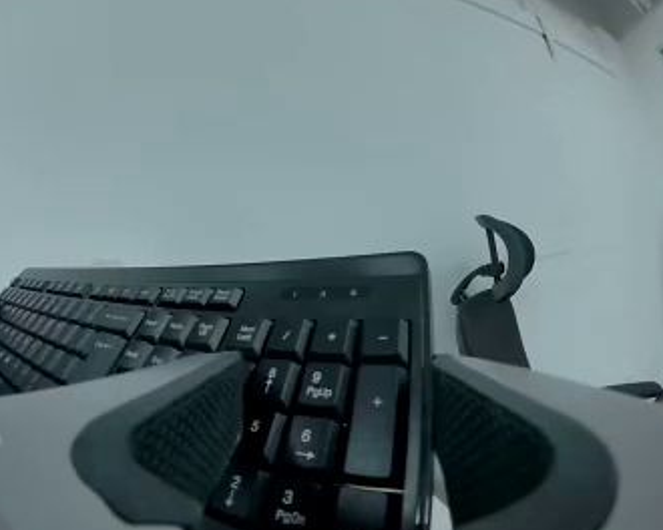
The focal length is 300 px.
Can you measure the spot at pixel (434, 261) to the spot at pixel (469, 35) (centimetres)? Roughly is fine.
94
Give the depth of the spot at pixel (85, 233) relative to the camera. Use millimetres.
569
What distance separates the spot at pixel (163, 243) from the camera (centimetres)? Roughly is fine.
62
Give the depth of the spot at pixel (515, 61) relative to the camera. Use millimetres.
1002
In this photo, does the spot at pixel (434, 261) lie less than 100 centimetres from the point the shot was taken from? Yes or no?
Yes
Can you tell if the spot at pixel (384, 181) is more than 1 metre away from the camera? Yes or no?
No
